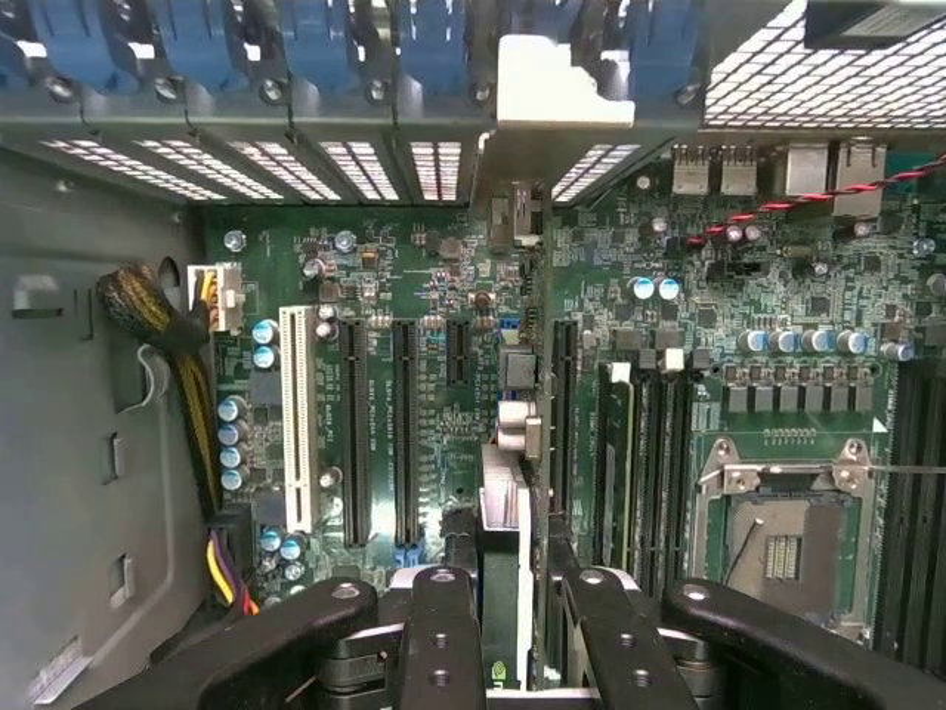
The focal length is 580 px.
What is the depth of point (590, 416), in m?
0.23
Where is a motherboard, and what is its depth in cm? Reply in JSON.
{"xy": [720, 403], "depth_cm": 23.5}
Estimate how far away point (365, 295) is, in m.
0.23
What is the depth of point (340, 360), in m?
0.22
